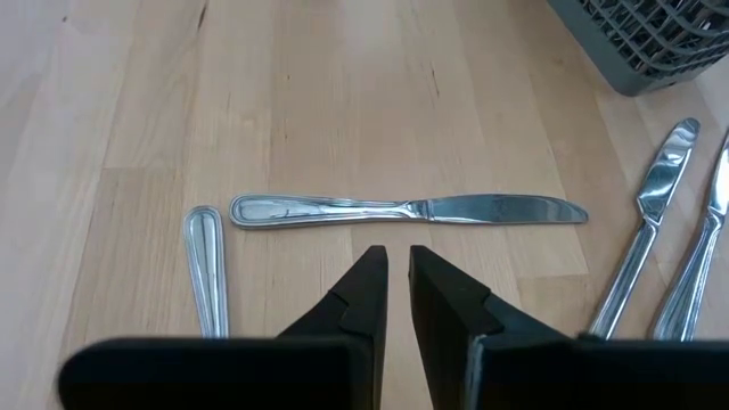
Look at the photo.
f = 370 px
Which of the handle located at (604, 325) or the slim shiny knife located at (259, 211) would a right-to-left scan of the image pass over second?
Answer: The slim shiny knife
With zero at the image's left edge, would a horizontal ruler reading at the handle located at (604, 325) exceed one at the slim shiny knife located at (259, 211)?
Answer: Yes
Hand placement for shoving the silver utensil located at (203, 222) away from the gripper: right or left side of it, from the camera's view?
Answer: Right
Viewing this photo on a small screen that starts at the top and scrolls down, which of the slim shiny knife located at (259, 211) or the handle located at (604, 325) comes into view last?
Answer: The handle
In a coordinate system for this image where y increases upward, would the silver utensil located at (203, 222) get a higher y value than the handle located at (604, 325)?
Answer: Yes
With col = 1 - int(2 * x / width), which index would the silver utensil located at (203, 222) get, column 0 or column 1?
Answer: Column 1
